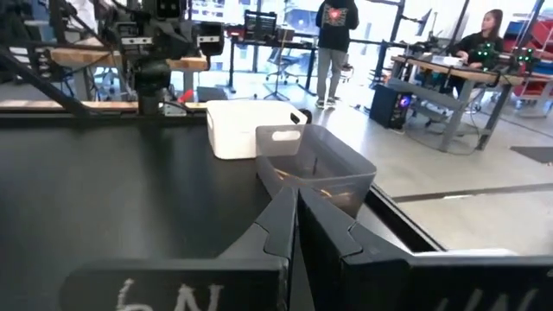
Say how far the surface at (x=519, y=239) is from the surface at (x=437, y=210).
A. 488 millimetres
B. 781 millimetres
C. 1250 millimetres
A
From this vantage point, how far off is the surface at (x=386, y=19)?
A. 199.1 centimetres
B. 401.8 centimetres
B
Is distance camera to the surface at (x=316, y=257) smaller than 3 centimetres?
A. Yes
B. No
B
